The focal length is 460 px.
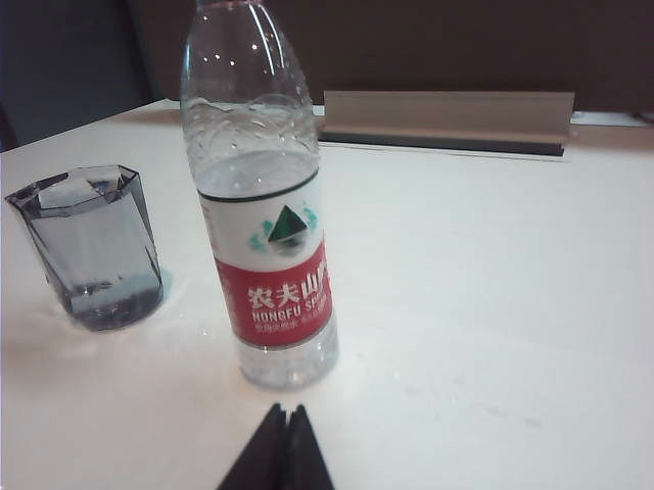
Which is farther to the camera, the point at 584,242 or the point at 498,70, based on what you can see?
the point at 498,70

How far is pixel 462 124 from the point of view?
0.671m

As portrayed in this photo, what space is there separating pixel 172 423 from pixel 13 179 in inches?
24.38

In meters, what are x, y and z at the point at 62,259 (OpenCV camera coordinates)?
(-0.175, 0.011, 0.303)

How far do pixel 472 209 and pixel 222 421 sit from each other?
1.010 feet

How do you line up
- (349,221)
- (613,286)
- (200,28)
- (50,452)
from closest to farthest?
(200,28) → (50,452) → (613,286) → (349,221)

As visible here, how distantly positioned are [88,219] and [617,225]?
41.2cm

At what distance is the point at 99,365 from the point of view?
12.11 inches

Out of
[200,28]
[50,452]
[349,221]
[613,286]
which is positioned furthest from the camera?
[349,221]

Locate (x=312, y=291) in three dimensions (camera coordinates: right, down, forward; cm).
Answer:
(-1.1, 2.5, 24.4)

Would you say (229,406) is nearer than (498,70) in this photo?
Yes

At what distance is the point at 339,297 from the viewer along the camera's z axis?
0.348 metres

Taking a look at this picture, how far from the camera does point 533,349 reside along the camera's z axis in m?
0.281

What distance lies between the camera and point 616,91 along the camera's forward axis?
1.955ft

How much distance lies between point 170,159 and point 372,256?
1.436 ft

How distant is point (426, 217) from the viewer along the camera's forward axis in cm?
44.8

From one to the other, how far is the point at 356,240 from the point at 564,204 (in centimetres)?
20.2

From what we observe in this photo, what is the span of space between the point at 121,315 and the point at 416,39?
1.831 ft

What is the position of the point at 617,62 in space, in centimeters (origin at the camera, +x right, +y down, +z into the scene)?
(35.5, -22.5, 58.0)

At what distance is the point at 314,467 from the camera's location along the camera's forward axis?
3.35 inches

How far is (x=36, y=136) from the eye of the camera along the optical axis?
1.015 m

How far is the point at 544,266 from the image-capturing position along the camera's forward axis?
35.6cm

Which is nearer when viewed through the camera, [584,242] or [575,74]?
[584,242]
